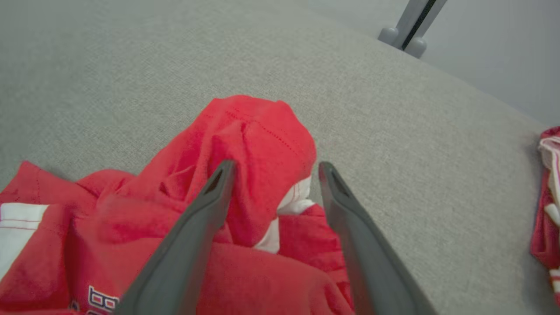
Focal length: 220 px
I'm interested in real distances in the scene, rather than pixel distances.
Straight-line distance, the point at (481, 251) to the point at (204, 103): 0.261 meters.
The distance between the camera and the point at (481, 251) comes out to 0.155 meters.
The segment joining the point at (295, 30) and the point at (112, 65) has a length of 0.213 meters.
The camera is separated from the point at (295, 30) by 0.268 meters.
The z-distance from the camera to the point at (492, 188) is 0.179 meters.
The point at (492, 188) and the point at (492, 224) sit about 0.034 meters from each other.
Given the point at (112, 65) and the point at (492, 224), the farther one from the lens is the point at (112, 65).
